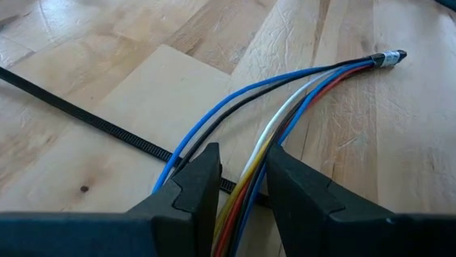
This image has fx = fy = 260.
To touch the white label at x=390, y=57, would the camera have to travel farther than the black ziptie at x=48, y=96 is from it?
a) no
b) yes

b)

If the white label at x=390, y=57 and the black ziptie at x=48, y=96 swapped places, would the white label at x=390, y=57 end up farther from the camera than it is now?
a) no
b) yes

a)

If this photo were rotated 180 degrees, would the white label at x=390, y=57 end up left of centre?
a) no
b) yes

b)

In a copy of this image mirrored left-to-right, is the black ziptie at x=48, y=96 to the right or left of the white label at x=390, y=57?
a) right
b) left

a)

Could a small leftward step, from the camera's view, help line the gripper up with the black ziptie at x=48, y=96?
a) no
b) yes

b)

